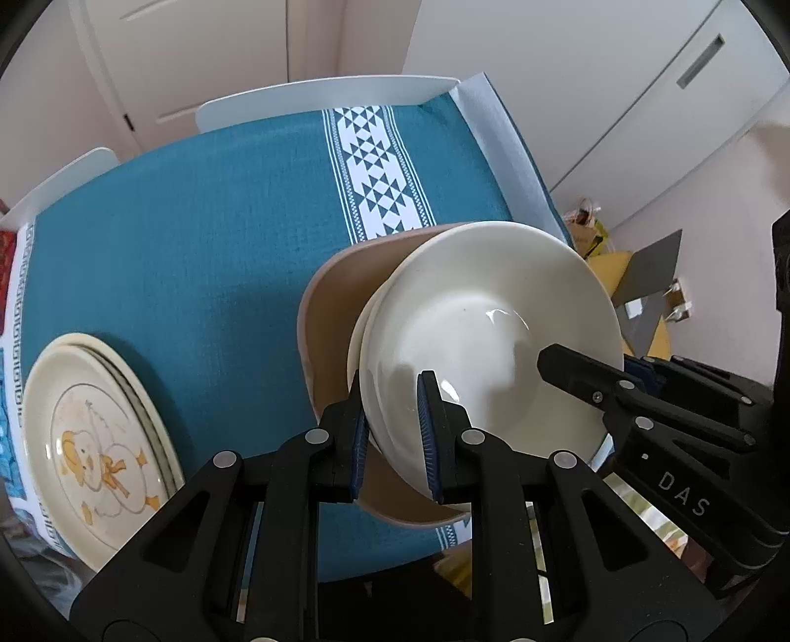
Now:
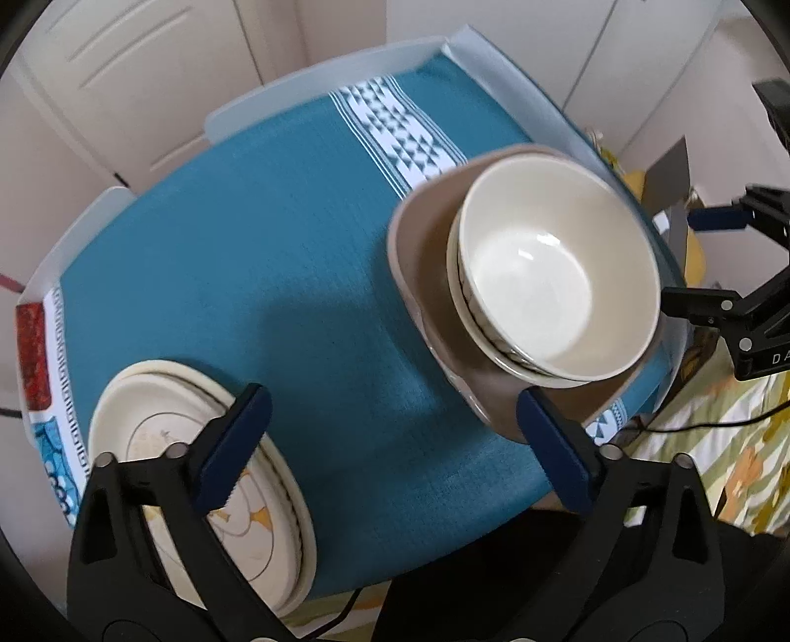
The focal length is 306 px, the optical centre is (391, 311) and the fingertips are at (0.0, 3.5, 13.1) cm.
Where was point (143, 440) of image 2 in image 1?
[70, 403]
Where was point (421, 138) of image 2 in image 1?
[395, 181]
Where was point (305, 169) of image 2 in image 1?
[272, 184]
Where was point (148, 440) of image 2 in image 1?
[74, 404]
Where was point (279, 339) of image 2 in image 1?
[201, 348]
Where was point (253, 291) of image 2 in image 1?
[190, 295]
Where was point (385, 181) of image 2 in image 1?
[341, 218]
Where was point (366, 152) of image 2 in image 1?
[335, 182]
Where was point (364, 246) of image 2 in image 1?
[298, 281]
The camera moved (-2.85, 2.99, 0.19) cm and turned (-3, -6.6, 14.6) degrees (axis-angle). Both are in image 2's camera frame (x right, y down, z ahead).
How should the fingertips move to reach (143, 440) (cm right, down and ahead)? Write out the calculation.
In image 1: (70, 403)
Lens distortion: too large to triangulate
Depth: about 17.6 cm
Right of the camera: about -20.9 cm
Down from the camera: about 10.8 cm
Offset = (right, down, depth) - fingertips = (-20.9, 10.8, 17.6) - (0.0, 3.5, 13.1) = (-20.9, 7.3, 4.5) cm
If I closed now, would that point be between the fingertips? no
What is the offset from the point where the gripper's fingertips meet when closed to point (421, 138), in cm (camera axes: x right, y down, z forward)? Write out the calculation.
In image 1: (395, 181)
Lens distortion: too large to triangulate
Depth: about 25.8 cm
Right of the camera: about 2.9 cm
Down from the camera: about -16.6 cm
Offset = (right, down, depth) - fingertips = (2.9, -16.6, 25.8) - (0.0, 3.5, 13.1) = (2.9, -20.1, 12.7) cm
If I closed now, would that point be between the fingertips? no
